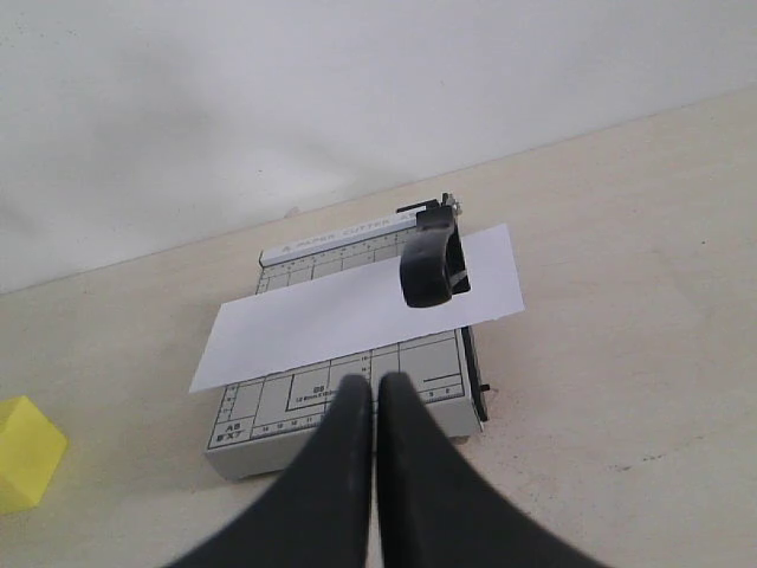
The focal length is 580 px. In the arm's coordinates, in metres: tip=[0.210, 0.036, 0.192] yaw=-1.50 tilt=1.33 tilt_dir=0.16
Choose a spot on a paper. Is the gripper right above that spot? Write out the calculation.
Paper: pixel (348, 312)
Spot straight below the gripper: below the image
Error right in the image ≈ -0.081 m
Error up in the image ≈ 0.260 m
Image right, in the arm's axes = (cos(yaw), sin(yaw)) = (cos(-1.50), sin(-1.50)) = (0.071, -0.997)
Image up, in the arm's axes = (-sin(yaw), cos(yaw)) = (0.997, 0.071)
Move = error right × image right + error up × image up = -0.081 × (0.071, -0.997) + 0.260 × (0.997, 0.071) = (0.253, 0.099) m
Goal = tip + move = (0.210, 0.036) + (0.253, 0.099) = (0.463, 0.135) m
Length of the move = √(0.253² + 0.099²) = 0.272 m
Lined up (within 0.02 m)? 0.272 ≥ 0.02, so no
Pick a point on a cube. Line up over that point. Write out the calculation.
Cube: pixel (32, 446)
Spot straight below the gripper: below the image
Error right in the image ≈ -0.339 m
Error up in the image ≈ 0.208 m
Image right, in the arm's axes = (cos(yaw), sin(yaw)) = (cos(-1.50), sin(-1.50)) = (0.071, -0.997)
Image up, in the arm's axes = (-sin(yaw), cos(yaw)) = (0.997, 0.071)
Move = error right × image right + error up × image up = -0.339 × (0.071, -0.997) + 0.208 × (0.997, 0.071) = (0.183, 0.353) m
Goal = tip + move = (0.210, 0.036) + (0.183, 0.353) = (0.393, 0.389) m
Length of the move = √(0.183² + 0.353²) = 0.398 m
Lined up before moving (within 0.02 m)? 0.398 ≥ 0.02, so no
